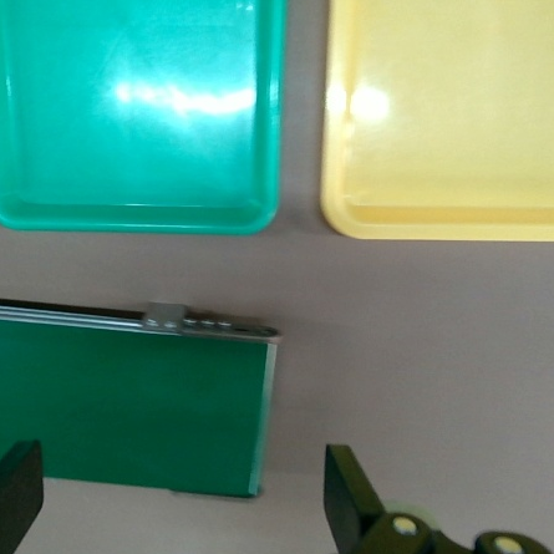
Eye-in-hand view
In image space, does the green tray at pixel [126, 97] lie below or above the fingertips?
above
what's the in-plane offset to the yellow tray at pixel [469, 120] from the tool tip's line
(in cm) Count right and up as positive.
22.3, 16.6
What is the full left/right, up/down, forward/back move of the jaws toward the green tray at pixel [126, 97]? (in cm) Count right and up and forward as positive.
-6.6, 18.6, 26.9
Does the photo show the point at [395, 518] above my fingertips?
no
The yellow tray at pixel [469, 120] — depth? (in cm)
40.1
